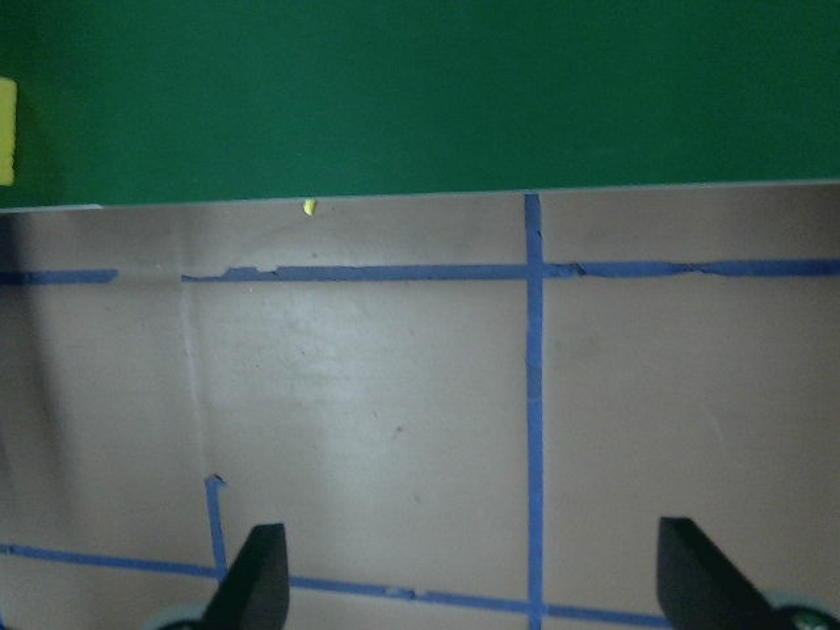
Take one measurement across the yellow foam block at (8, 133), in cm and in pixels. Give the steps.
Real size ≈ 6.1 cm
Edge pixels: (8, 79), (8, 185)
Apparent size = 185 - 79 = 106 px
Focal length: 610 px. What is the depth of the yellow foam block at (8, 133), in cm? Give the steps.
Depth = focal length · real size / apparent size = 610 · 6.1 / 106 = 35.1 cm
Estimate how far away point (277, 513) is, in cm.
45.9
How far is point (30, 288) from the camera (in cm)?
47.4
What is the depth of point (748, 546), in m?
0.378
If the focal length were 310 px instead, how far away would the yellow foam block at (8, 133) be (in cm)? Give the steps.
Depth = focal length · real size / apparent size = 310 · 6.1 / 106 = 17.8 cm
